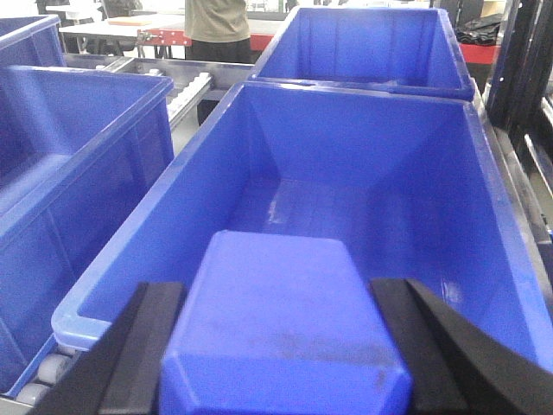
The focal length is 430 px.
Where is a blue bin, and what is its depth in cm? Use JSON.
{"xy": [396, 51], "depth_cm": 106.6}
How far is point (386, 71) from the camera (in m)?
1.093
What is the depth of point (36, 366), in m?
0.445
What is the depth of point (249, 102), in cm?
67.7
